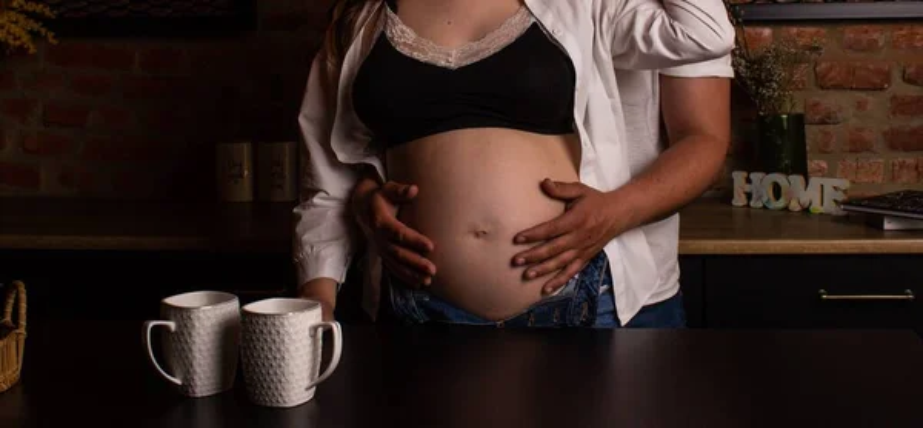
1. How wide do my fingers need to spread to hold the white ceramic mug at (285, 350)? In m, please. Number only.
0.1
